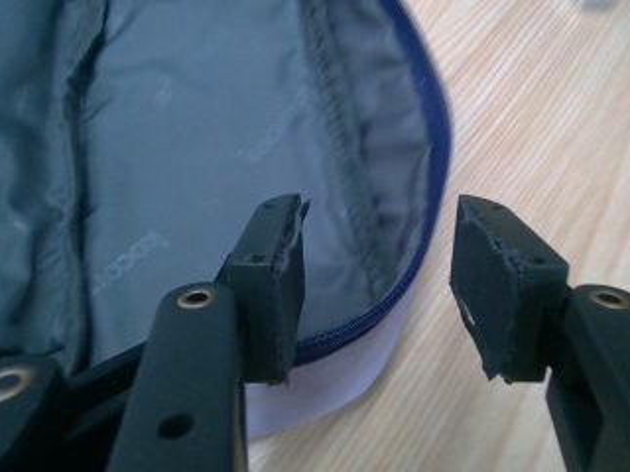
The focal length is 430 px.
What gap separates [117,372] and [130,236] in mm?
85

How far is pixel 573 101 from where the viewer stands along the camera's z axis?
176mm

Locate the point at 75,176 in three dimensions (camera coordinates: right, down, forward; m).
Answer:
(-0.084, -0.021, 0.158)

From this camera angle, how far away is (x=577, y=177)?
161mm

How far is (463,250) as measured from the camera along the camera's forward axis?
9.7cm

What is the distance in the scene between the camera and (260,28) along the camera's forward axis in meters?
0.192

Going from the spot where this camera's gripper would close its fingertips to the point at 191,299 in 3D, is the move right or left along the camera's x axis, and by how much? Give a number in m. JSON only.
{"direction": "left", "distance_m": 0.041}

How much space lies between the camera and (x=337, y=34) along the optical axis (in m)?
0.191

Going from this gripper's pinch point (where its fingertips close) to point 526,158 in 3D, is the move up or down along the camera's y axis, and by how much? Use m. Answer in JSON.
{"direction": "up", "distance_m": 0.033}

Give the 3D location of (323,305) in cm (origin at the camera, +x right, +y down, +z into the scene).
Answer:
(0.3, 2.2, 13.6)

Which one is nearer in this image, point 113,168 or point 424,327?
point 424,327

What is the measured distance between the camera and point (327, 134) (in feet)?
0.550

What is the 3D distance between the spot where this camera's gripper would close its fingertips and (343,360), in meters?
0.038

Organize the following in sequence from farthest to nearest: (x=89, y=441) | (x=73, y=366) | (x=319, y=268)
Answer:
(x=319, y=268)
(x=73, y=366)
(x=89, y=441)

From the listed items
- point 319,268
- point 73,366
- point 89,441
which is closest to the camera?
point 89,441

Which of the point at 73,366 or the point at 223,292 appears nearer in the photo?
the point at 223,292

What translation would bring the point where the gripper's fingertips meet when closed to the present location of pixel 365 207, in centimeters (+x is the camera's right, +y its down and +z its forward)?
(-0.1, -1.2, 4.3)

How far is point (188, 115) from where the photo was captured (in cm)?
17.6

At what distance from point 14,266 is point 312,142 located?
0.345 ft

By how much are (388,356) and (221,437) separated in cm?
9.3

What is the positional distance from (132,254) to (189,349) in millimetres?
90

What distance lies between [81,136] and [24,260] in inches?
2.21

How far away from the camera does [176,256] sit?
14.4 cm

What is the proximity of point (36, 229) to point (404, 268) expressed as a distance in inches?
4.74

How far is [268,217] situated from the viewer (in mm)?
97

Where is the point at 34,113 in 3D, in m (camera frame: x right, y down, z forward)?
(-0.108, -0.048, 0.175)

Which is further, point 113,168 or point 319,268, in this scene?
point 113,168
